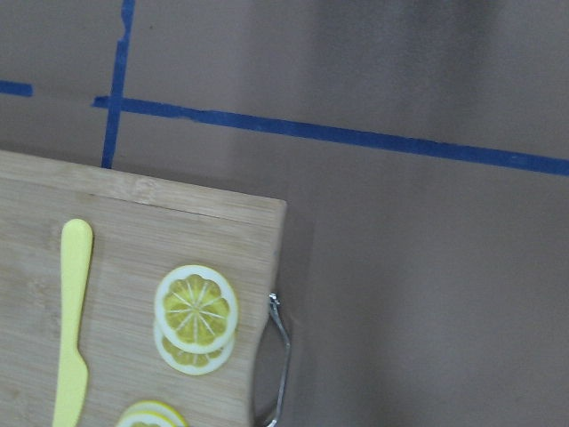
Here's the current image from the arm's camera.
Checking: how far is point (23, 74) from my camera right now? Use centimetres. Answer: 31.7 centimetres
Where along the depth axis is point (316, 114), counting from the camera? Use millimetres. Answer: 278 millimetres
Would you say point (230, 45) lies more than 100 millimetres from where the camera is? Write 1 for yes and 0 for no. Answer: 1
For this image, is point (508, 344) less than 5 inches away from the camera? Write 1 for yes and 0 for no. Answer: 0
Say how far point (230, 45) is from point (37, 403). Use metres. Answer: 0.296 metres
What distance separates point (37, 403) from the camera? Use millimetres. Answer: 302 millimetres
